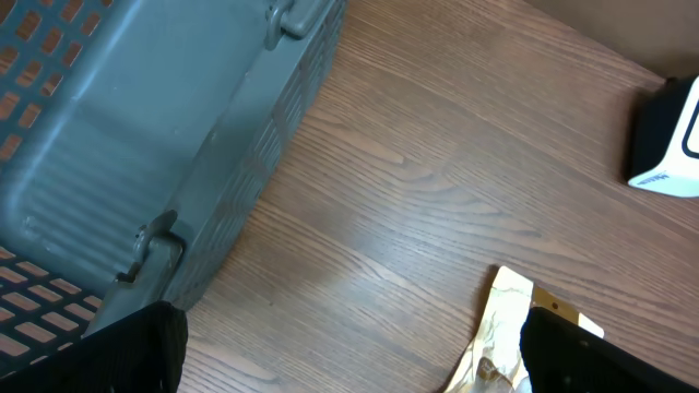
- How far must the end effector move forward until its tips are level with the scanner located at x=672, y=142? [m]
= 0.288
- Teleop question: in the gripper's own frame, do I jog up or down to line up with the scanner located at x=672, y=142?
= down
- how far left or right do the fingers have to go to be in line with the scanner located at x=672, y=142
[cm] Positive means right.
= 33.8
